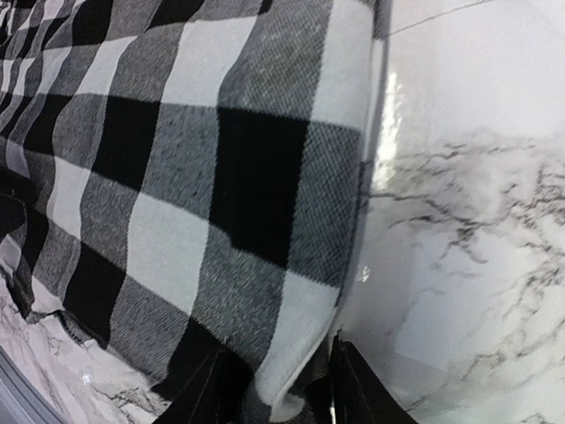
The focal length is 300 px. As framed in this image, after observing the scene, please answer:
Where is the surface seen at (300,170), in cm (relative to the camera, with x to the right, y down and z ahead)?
(0.8, -1.2, 9.1)

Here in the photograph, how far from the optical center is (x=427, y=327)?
0.085 m

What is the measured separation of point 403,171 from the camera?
0.297 ft

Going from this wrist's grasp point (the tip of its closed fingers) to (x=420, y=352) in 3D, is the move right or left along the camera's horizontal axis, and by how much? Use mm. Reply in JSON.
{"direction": "right", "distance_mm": 47}

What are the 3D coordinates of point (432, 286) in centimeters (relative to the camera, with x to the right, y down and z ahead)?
(5.0, 2.4, 8.6)

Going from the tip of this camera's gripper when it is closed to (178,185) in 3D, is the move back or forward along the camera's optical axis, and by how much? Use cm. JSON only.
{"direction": "forward", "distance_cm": 1.8}

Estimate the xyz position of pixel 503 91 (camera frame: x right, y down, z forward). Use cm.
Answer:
(7.7, -4.0, 7.7)

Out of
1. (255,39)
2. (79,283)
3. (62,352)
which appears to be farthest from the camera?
(62,352)

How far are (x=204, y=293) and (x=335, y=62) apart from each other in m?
0.091

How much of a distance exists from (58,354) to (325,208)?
213mm

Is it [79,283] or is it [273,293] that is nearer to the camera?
[273,293]

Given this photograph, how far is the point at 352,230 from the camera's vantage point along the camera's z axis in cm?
9.3

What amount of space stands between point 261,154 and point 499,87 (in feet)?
0.281

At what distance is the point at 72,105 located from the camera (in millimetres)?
142

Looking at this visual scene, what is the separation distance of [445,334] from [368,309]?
2.8 cm

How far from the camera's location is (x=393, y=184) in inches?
3.61

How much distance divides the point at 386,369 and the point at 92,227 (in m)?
0.141

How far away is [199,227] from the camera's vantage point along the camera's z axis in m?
0.107

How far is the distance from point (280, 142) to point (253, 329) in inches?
2.40

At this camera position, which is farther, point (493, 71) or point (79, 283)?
point (79, 283)

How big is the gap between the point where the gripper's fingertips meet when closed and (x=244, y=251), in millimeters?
40

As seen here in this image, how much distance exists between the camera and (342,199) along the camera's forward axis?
8.9 cm

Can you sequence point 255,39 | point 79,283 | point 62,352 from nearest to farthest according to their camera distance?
point 255,39
point 79,283
point 62,352

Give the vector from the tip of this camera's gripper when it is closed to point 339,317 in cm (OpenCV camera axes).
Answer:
(2.0, -1.6, 0.3)

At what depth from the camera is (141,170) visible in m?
0.119

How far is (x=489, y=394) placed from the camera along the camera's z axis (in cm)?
7.4
